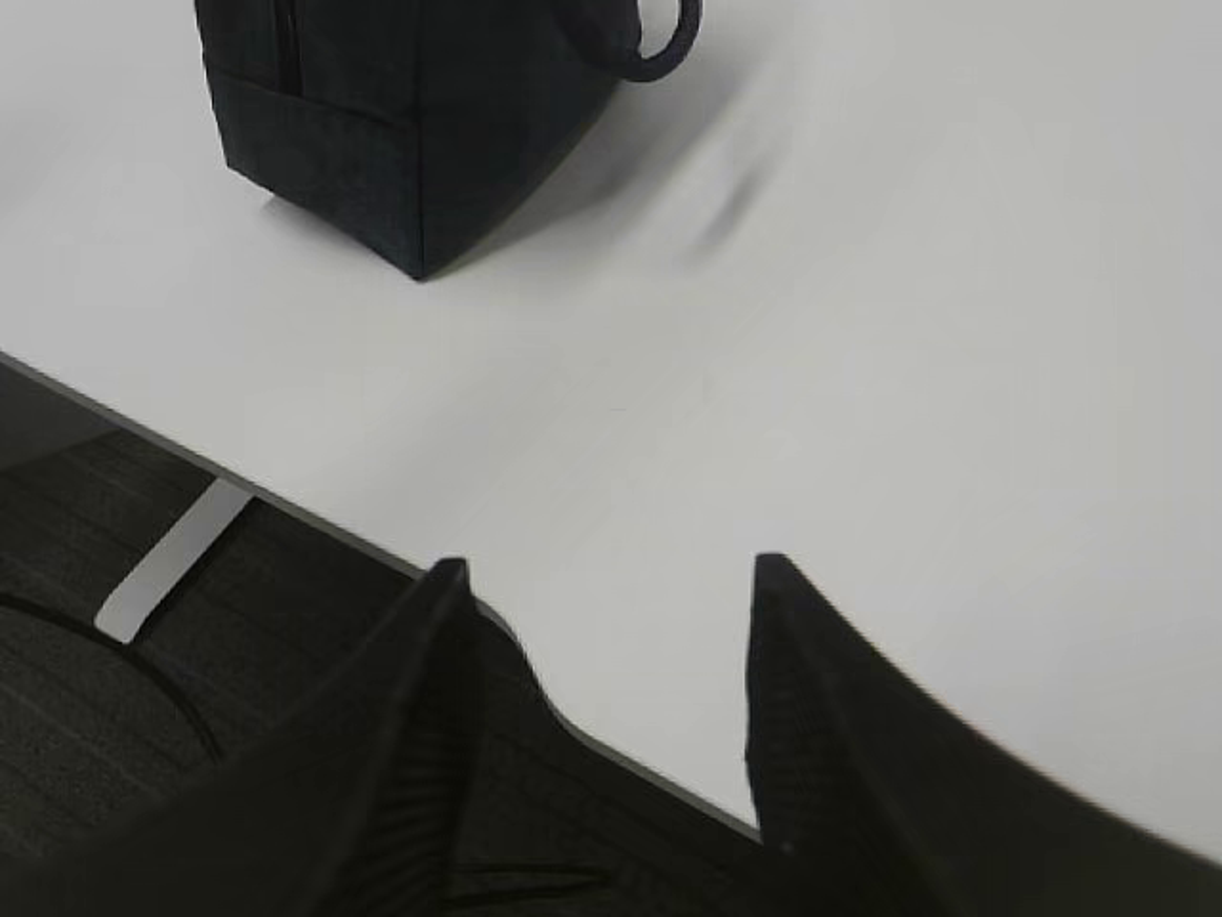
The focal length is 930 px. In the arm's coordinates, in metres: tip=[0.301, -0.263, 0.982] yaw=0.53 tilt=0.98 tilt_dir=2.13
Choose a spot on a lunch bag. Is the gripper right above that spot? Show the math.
Lunch bag: at (411, 106)
Going straight down, the gripper lands at: (629, 851)
Gap right in the image ≈ -0.079 m
Gap up in the image ≈ 0.267 m
Image right, in the arm's axes = (cos(yaw), sin(yaw)) = (cos(0.53), sin(0.53)) = (0.863, 0.506)
Image up, in the arm's axes = (-sin(yaw), cos(yaw)) = (-0.506, 0.863)
Move = gap right × image right + gap up × image up = -0.079 × (0.863, 0.506) + 0.267 × (-0.506, 0.863) = (-0.203, 0.190) m
Target = tip + move = (0.301, -0.263) + (-0.203, 0.190) = (0.098, -0.073) m
Distance to move = √((-0.203)² + 0.190²) = 0.278 m
Lined up (within 0.02 m)? 0.278 ≥ 0.02, so no
